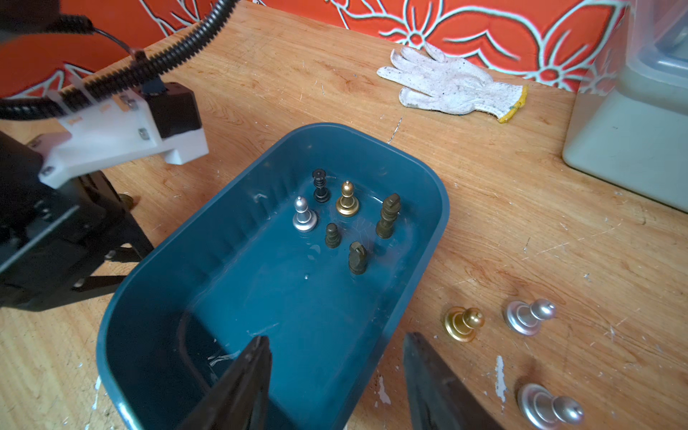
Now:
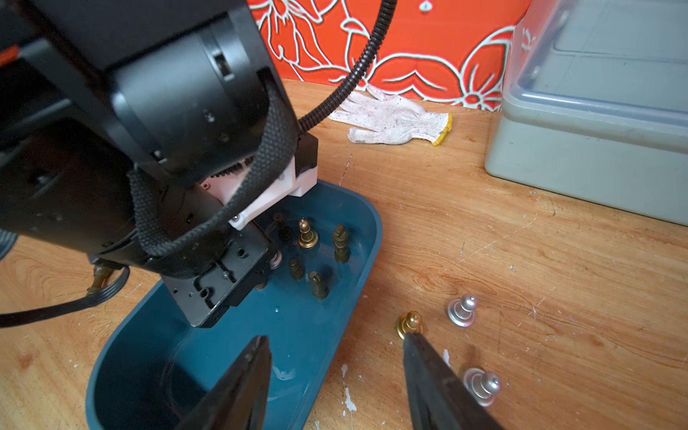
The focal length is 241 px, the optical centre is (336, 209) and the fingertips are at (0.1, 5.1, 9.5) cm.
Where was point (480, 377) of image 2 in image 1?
[550, 398]
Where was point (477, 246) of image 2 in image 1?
[545, 245]
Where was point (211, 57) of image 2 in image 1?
out of view
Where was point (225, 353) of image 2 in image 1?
[246, 315]
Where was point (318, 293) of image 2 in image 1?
[356, 267]
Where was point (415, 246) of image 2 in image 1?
[470, 233]
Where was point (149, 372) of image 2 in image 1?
[165, 319]
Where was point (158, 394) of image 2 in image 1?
[173, 346]
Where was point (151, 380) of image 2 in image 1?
[167, 328]
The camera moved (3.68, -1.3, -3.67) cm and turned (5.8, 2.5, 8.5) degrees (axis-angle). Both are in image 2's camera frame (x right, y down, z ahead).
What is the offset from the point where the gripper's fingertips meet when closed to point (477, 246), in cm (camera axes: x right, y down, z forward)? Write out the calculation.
In image 1: (545, 245)
Lens distortion: small
Without the rotation = (545, 245) rotated by (-5.8, -2.5, -8.5) degrees = (535, 238)
Parallax in x = 535 - 477 = 58 px
Pixels from centre = 535 - 336 = 199 px
Depth = (focal length * move right - pixels from centre * move ahead) / parallax = (241 * 3.68 - 199 * (-3.67)) / 58 = (886.88 - (-730.33)) / 58 = 1617.21 / 58 = 27.9 cm
Right of the camera ≈ 16.4 cm
Down from the camera ≈ 4.0 cm
From the fingertips = (right, down, depth) - fingertips = (16.4, 4.0, 27.9) - (0.1, 5.1, 9.5) = (16.3, -1.1, 18.4) cm
Would the fingertips close on that exact spot? no
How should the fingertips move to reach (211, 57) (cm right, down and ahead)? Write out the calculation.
In image 1: out of view, so can't triangulate
Estimated depth ≈ 8.2 cm
Right of the camera ≈ -4.3 cm
Down from the camera ≈ -4.8 cm
From the fingertips = (right, down, depth) - fingertips = (-4.3, -4.8, 8.2) - (0.1, 5.1, 9.5) = (-4.4, -9.9, -1.3) cm
Would the fingertips close on that exact spot? no
